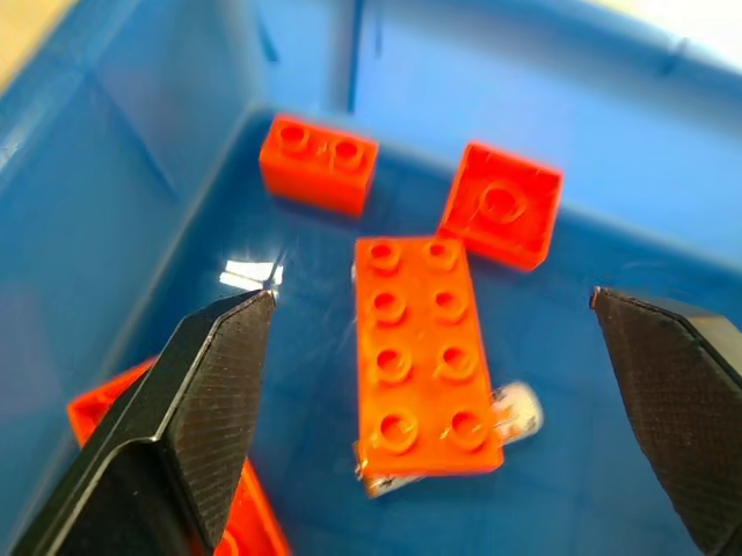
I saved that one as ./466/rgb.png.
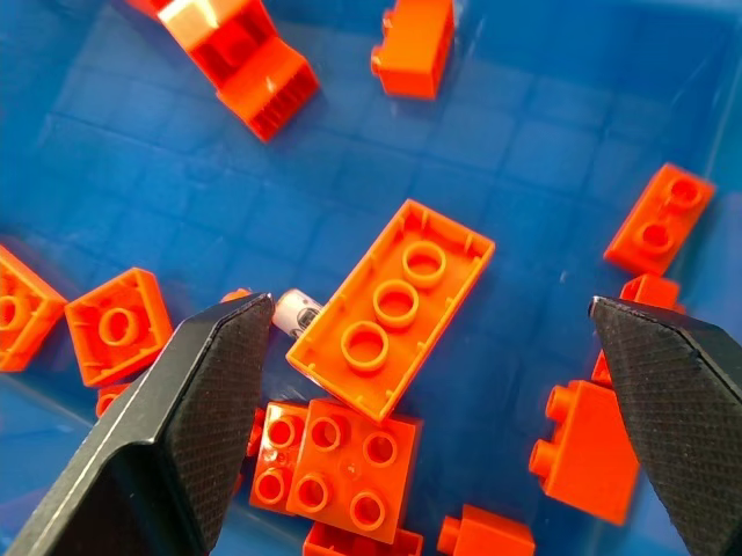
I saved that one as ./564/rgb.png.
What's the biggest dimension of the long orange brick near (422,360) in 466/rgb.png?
0.064 m
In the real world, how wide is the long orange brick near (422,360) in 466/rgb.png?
0.032 m
